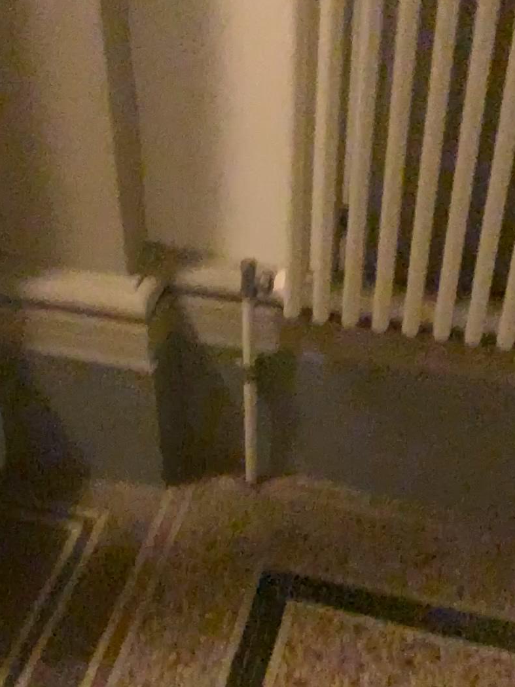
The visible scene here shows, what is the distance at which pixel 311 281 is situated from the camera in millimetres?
1605

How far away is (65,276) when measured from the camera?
5.62 ft

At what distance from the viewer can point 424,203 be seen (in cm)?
156

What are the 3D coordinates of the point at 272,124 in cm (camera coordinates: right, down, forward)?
(2, -33, 160)

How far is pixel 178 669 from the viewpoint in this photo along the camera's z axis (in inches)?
62.5

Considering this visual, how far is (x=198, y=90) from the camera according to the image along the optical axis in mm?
1594

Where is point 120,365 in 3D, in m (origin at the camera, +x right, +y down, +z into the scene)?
(-0.23, 0.04, 1.77)

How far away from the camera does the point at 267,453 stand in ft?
6.32

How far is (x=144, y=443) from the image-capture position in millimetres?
1870

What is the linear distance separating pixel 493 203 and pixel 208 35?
0.48 meters

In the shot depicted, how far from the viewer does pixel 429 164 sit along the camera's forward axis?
151 centimetres

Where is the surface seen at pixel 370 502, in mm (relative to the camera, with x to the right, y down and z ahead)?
(202, 285, 1873)

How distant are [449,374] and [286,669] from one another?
21.2 inches

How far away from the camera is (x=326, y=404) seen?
184 centimetres
